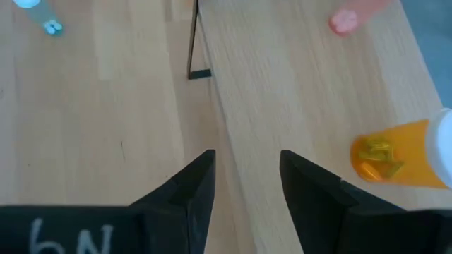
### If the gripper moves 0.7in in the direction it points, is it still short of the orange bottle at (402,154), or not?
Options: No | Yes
Yes

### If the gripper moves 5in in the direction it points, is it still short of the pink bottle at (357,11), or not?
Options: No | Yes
No

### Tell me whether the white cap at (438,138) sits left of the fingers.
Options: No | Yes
No

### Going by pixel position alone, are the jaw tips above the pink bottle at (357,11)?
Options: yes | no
no

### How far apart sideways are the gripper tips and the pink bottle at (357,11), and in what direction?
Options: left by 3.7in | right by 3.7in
right by 3.7in

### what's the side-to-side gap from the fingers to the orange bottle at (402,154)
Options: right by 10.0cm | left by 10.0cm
right by 10.0cm

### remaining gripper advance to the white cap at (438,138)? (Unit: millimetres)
10mm

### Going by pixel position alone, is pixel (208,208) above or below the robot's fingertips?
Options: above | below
below

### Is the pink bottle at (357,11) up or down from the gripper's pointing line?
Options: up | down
up

